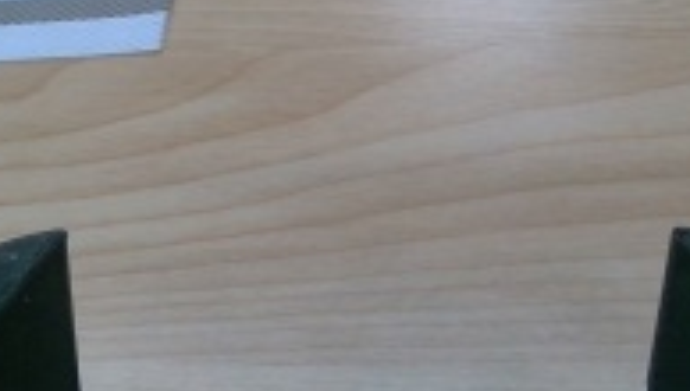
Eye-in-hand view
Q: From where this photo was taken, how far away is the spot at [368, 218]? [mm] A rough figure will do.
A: The camera is 166 mm from the spot at [368, 218].
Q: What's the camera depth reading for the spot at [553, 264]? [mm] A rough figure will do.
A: It's about 156 mm away.
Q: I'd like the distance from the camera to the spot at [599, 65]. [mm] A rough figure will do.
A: Somewhere near 186 mm.
